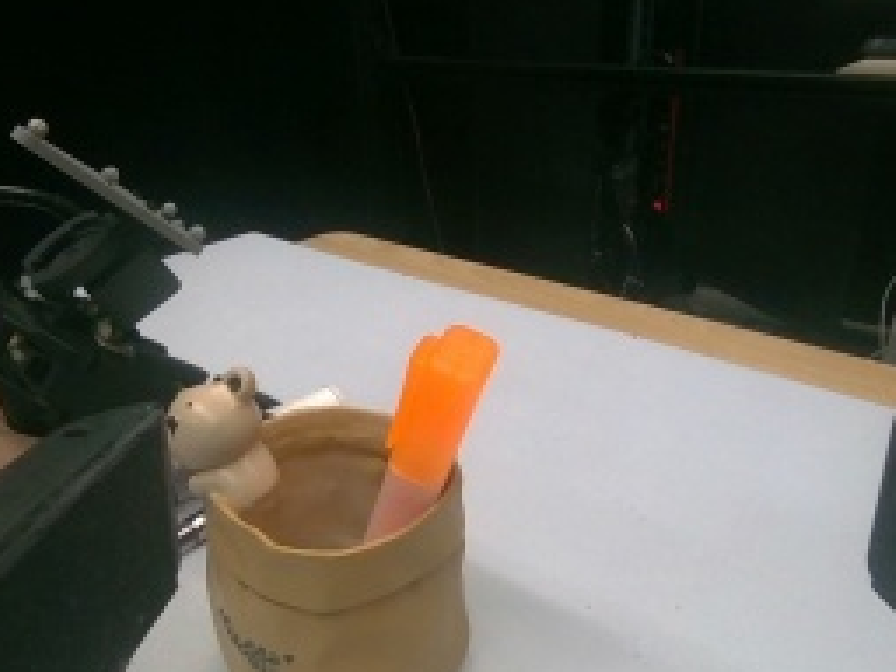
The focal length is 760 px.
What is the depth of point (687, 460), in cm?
35.5
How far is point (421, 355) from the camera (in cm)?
19.0
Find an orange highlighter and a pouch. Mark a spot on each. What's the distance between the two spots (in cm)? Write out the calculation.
Orange highlighter: pixel (432, 407), depth ~ 18.8 cm
Pouch: pixel (334, 617), depth ~ 19.5 cm
Gap across the image ~ 6.0 cm
Depth gap = 19.5 - 18.8 = 0.7 cm
Total distance = sqrt(gap across the image**2 + depth gap**2) = sqrt(6.0**2 + 0.7**2) = 6.0 cm
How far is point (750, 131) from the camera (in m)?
1.796
